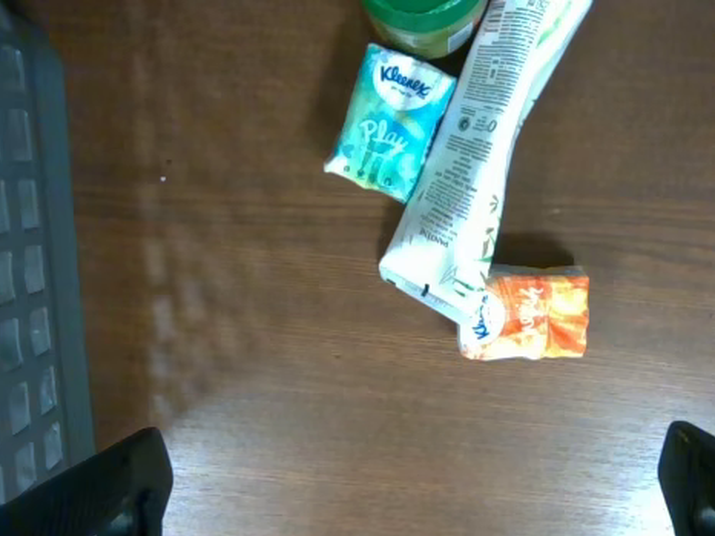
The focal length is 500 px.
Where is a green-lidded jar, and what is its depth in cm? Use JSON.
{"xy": [425, 25], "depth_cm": 22.4}
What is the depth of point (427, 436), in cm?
33.8
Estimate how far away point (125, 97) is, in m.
0.309
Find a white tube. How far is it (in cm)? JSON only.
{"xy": [436, 261], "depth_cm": 28.0}
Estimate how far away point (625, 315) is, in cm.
31.3
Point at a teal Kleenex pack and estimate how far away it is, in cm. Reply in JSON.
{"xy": [402, 92], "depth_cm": 26.7}
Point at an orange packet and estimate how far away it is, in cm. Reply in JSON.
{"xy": [531, 323], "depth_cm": 29.2}
